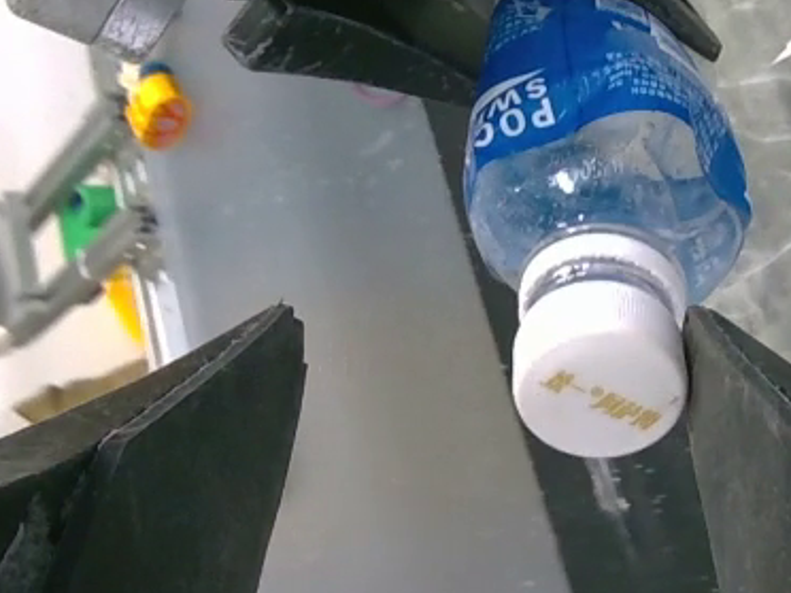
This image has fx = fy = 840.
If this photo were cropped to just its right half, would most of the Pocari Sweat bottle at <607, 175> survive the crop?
yes

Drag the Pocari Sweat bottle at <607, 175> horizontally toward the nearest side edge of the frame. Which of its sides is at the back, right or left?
left

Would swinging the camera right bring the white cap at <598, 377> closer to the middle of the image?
yes

